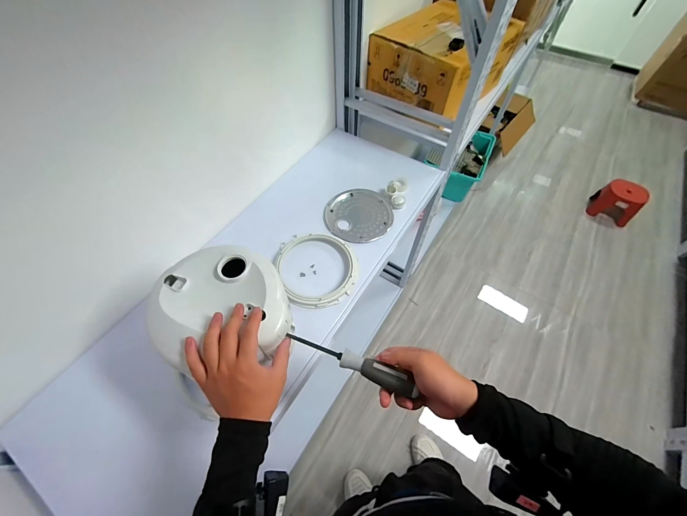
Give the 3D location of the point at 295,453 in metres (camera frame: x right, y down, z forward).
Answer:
(-0.208, 0.847, 1.270)

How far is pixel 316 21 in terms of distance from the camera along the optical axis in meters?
0.759

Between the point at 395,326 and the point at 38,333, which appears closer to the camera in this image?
the point at 38,333

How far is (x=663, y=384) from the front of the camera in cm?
148.8

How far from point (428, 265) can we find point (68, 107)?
169.0 cm

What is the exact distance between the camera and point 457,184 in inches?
71.53

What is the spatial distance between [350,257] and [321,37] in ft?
1.981

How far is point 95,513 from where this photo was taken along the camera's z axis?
0.487 metres

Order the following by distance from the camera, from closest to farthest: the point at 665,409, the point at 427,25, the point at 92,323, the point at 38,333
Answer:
the point at 38,333, the point at 92,323, the point at 427,25, the point at 665,409

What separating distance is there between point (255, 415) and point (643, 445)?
6.150 feet

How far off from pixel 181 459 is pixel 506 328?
5.532ft

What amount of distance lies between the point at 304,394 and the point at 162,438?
89.8cm

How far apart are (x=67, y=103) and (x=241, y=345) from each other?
2.353 ft

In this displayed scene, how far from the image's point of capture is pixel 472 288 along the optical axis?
1816 millimetres

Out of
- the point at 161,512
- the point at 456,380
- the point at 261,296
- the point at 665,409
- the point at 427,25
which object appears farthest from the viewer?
the point at 665,409

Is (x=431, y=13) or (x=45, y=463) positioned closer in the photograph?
(x=45, y=463)

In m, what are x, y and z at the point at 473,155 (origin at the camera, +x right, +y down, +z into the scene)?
(0.823, -0.649, 1.858)

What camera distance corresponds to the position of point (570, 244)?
84.94 inches

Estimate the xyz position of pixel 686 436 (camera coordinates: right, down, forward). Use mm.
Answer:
(1469, 762, 1254)

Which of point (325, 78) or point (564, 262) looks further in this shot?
point (564, 262)

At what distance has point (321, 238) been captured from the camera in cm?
73.6

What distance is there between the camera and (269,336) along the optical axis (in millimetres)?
421

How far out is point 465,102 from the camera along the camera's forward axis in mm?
740
